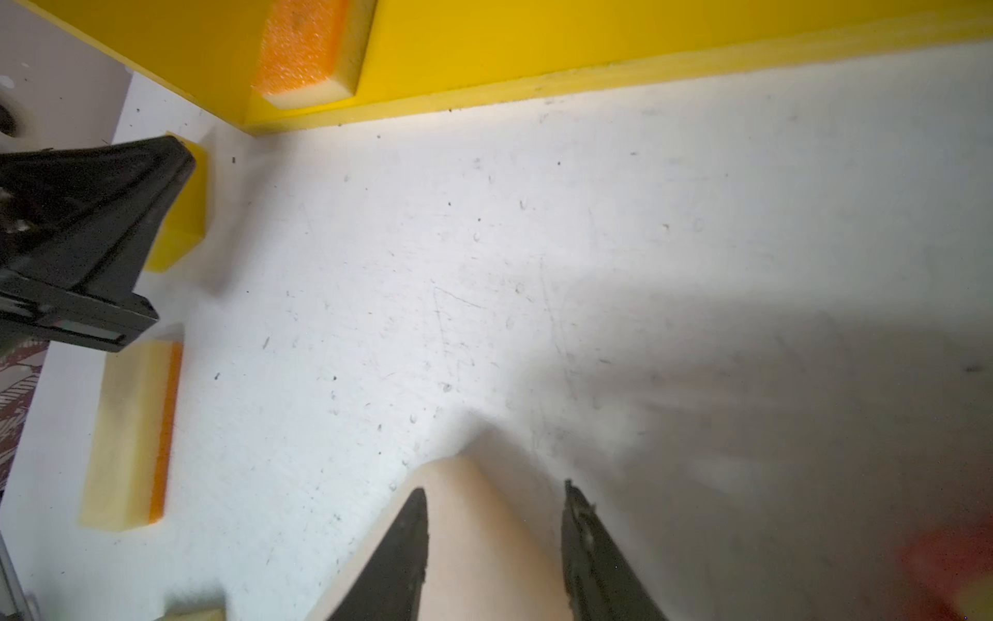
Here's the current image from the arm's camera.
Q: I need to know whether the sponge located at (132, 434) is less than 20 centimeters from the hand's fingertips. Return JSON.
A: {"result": false}
